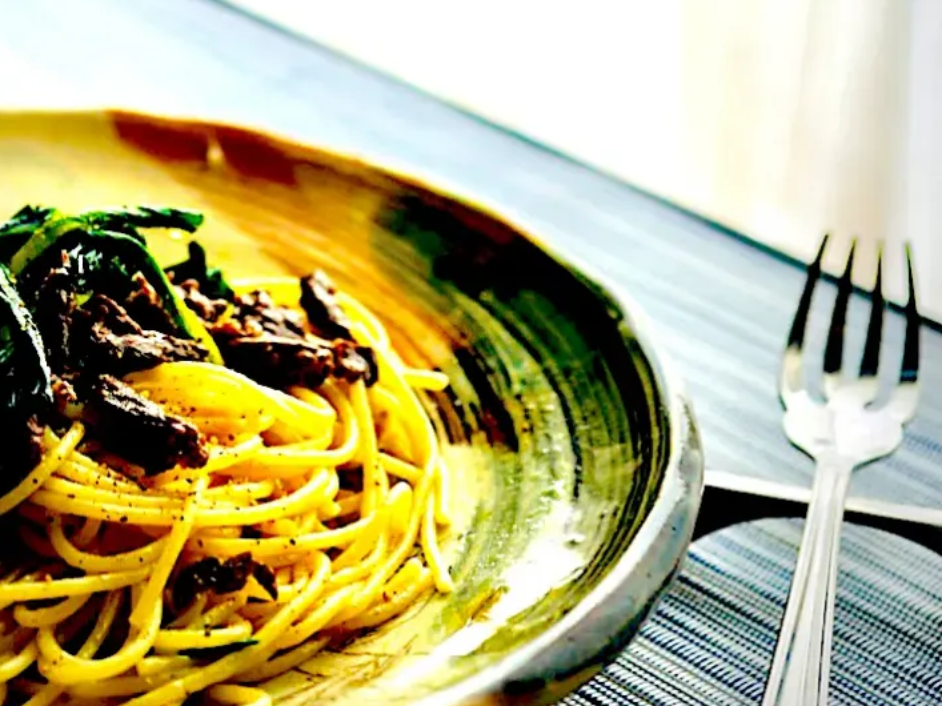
**How do the fork tine at (840, 319) and the silver fork compare, which is closer to the camera?**
silver fork

